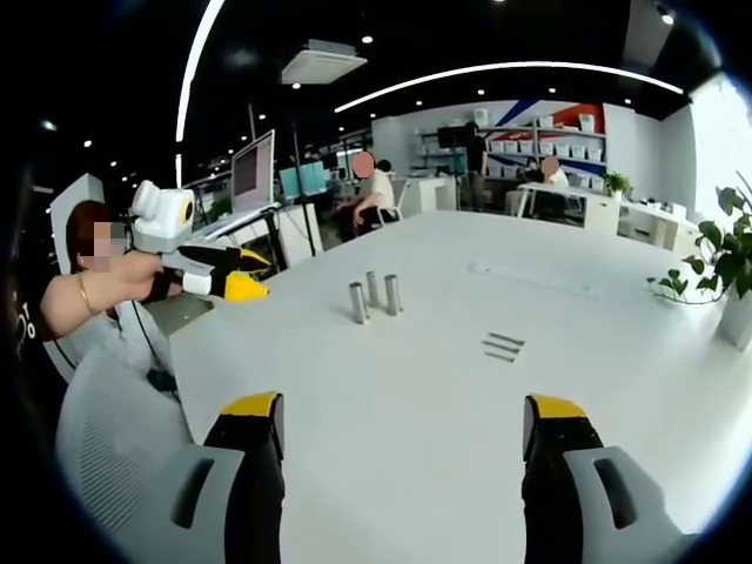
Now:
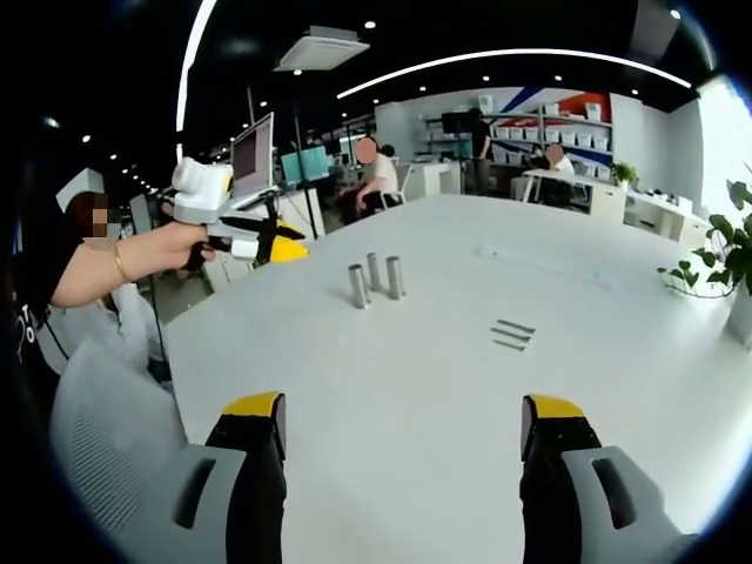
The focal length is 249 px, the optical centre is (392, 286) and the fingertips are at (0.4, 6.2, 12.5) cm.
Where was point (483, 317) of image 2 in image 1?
[475, 331]
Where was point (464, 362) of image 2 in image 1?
[458, 373]
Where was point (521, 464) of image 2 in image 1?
[522, 464]
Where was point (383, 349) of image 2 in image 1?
[382, 362]
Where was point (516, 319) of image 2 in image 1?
[507, 332]
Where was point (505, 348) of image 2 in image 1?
[495, 359]
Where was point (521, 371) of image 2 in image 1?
[511, 382]
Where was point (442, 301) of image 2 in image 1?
[437, 316]
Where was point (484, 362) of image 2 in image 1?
[476, 373]
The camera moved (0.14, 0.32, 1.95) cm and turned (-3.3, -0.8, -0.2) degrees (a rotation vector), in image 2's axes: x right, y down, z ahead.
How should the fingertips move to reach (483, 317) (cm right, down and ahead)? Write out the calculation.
Match in image 1: (475, 331)
Lens distortion: small
With the camera's turn undone = (475, 331) rotated by (3.3, 0.8, 0.2) degrees = (478, 317)
Disparity in x = 478 - 483 = -5 px, too small to triangulate
Depth ≈ 31.8 cm
Right of the camera ≈ 12.3 cm
Down from the camera ≈ 4.3 cm
From the fingertips = (right, down, depth) - fingertips = (12.3, 4.3, 31.8) - (0.4, 6.2, 12.5) = (11.9, -1.9, 19.3) cm
Between the fingers? no
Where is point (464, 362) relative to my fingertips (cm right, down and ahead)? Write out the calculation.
Match in image 1: (458, 373)
Lens distortion: small
With the camera's turn undone = (458, 373) rotated by (3.3, 0.8, 0.2) degrees = (460, 358)
Disparity in x = 460 - 464 = -4 px, too small to triangulate
Depth ≈ 25.7 cm
Right of the camera ≈ 8.0 cm
Down from the camera ≈ 8.4 cm
From the fingertips = (right, down, depth) - fingertips = (8.0, 8.4, 25.7) - (0.4, 6.2, 12.5) = (7.6, 2.2, 13.2) cm
Between the fingers? no
